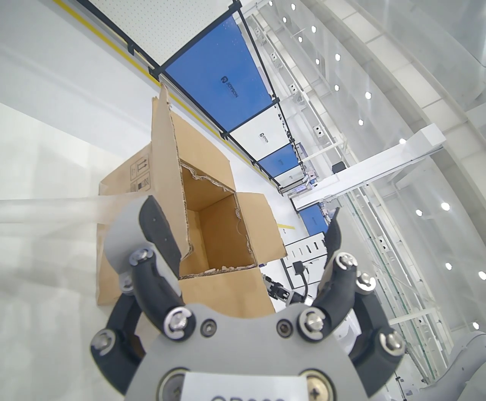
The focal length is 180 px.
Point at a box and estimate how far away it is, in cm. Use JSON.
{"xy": [220, 227], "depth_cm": 55.4}
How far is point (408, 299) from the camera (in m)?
5.672
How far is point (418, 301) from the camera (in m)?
5.513
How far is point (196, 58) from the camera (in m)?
1.982
